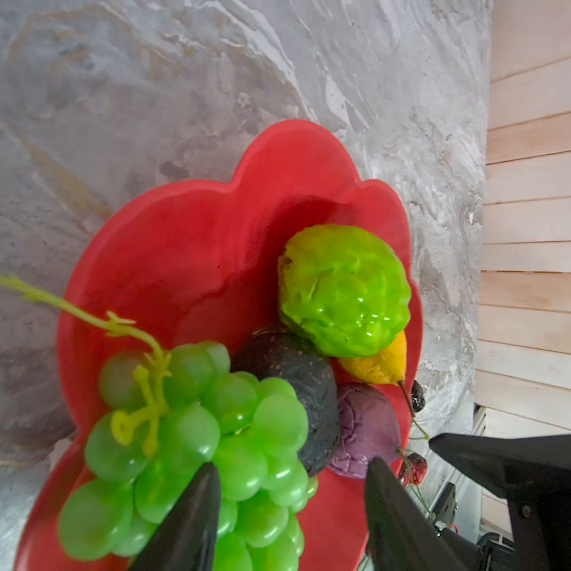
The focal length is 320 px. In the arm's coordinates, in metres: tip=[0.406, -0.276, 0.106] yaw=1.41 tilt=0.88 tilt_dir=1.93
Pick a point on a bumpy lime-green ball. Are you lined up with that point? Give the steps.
Bumpy lime-green ball: at (344, 286)
Where the gripper would land, going straight down: (271, 469)
Gap right in the image ~ 0.071 m
Gap up in the image ~ 0.050 m
Image right, in the arm's axes = (cos(yaw), sin(yaw)) = (cos(1.41), sin(1.41)) = (0.160, 0.987)
Image up, in the arm's axes = (-sin(yaw), cos(yaw)) = (-0.987, 0.160)
Move = gap right * image right + gap up * image up = 0.071 * (0.160, 0.987) + 0.050 * (-0.987, 0.160) = (-0.038, 0.078) m
Target = tip + move = (0.406, -0.276) + (-0.038, 0.078) = (0.368, -0.198) m
Length of the move = sqrt((-0.038)**2 + 0.078**2) = 0.087 m
Lined up (within 0.02 m)? 0.087 >= 0.02, so no
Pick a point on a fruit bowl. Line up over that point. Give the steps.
Fruit bowl: at (176, 264)
Where the gripper would land, going straight down: (271, 469)
Gap right in the image ~ 0.000 m
Gap up in the image ~ 0.060 m
Image right, in the arm's axes = (cos(yaw), sin(yaw)) = (cos(1.41), sin(1.41)) = (0.160, 0.987)
Image up, in the arm's axes = (-sin(yaw), cos(yaw)) = (-0.987, 0.160)
Move = gap right * image right + gap up * image up = 0.000 * (0.160, 0.987) + 0.060 * (-0.987, 0.160) = (-0.059, 0.010) m
Target = tip + move = (0.406, -0.276) + (-0.059, 0.010) = (0.347, -0.266) m
Length of the move = sqrt((-0.059)**2 + 0.010**2) = 0.060 m
Lined up before moving (within 0.02 m)? 0.060 >= 0.02, so no
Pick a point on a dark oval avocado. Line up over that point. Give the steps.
Dark oval avocado: at (274, 353)
Where the gripper would land, going straight down: (271, 469)
Gap right in the image ~ 0.042 m
Gap up in the image ~ 0.019 m
Image right, in the arm's axes = (cos(yaw), sin(yaw)) = (cos(1.41), sin(1.41)) = (0.160, 0.987)
Image up, in the arm's axes = (-sin(yaw), cos(yaw)) = (-0.987, 0.160)
Move = gap right * image right + gap up * image up = 0.042 * (0.160, 0.987) + 0.019 * (-0.987, 0.160) = (-0.012, 0.044) m
Target = tip + move = (0.406, -0.276) + (-0.012, 0.044) = (0.394, -0.232) m
Length of the move = sqrt((-0.012)**2 + 0.044**2) = 0.046 m
Lined up before moving (within 0.02 m)? 0.046 >= 0.02, so no
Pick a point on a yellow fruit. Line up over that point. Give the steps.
Yellow fruit: at (379, 369)
Where the gripper would land, going straight down: (271, 469)
Gap right in the image ~ 0.125 m
Gap up in the image ~ -0.004 m
Image right, in the arm's axes = (cos(yaw), sin(yaw)) = (cos(1.41), sin(1.41)) = (0.160, 0.987)
Image up, in the arm's axes = (-sin(yaw), cos(yaw)) = (-0.987, 0.160)
Move = gap right * image right + gap up * image up = 0.125 * (0.160, 0.987) + (-0.004) * (-0.987, 0.160) = (0.024, 0.123) m
Target = tip + move = (0.406, -0.276) + (0.024, 0.123) = (0.430, -0.153) m
Length of the move = sqrt(0.024**2 + 0.123**2) = 0.125 m
Lined up before moving (within 0.02 m)? 0.125 >= 0.02, so no
